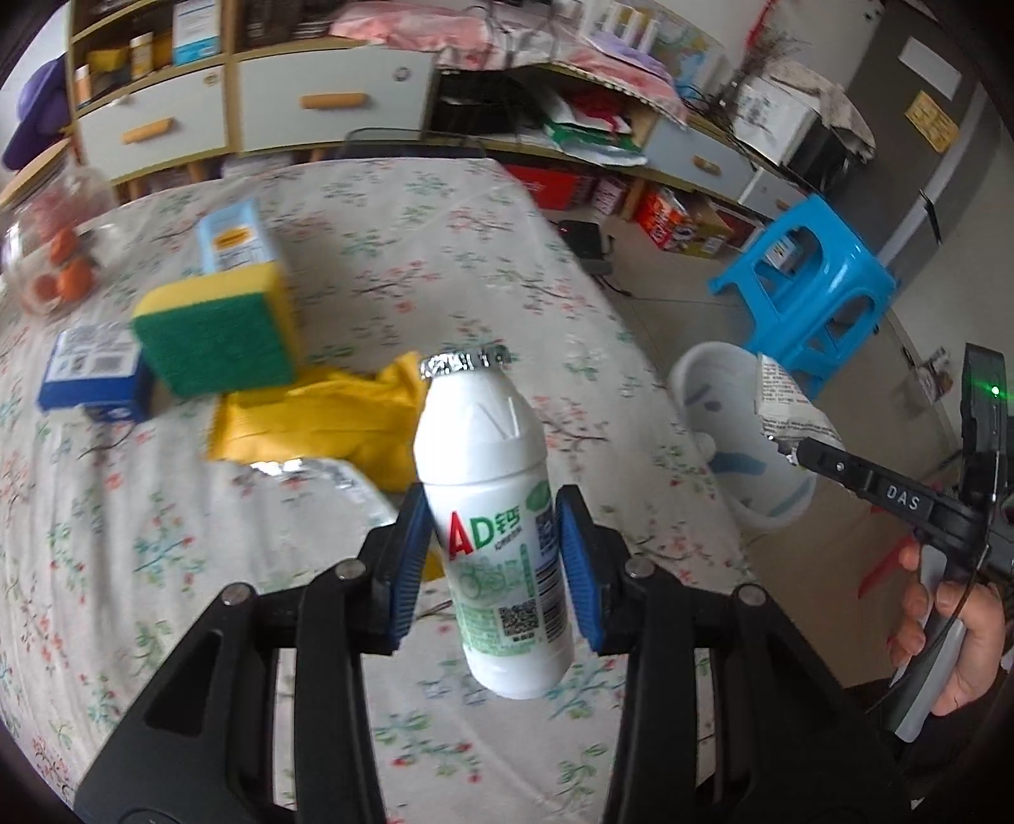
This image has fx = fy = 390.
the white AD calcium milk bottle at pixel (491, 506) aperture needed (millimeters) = 33
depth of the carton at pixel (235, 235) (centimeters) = 20.2
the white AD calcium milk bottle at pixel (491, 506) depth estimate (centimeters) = 9.7
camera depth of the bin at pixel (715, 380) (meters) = 0.371
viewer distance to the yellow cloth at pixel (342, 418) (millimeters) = 179
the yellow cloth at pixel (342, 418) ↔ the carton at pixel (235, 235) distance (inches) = 6.1
